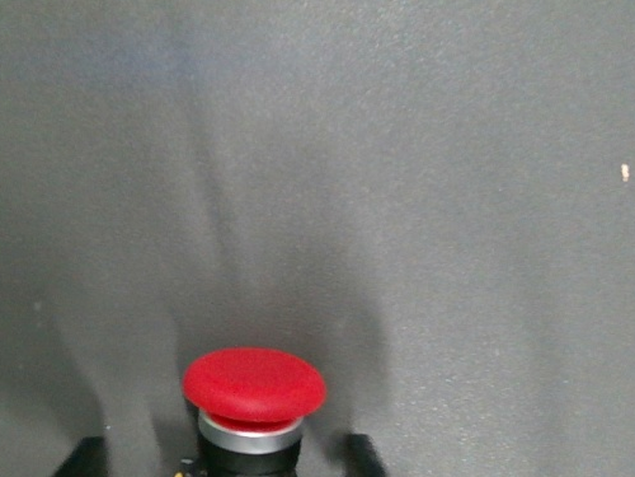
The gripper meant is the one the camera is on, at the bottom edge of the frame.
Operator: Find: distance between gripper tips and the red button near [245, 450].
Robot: 4.3 centimeters
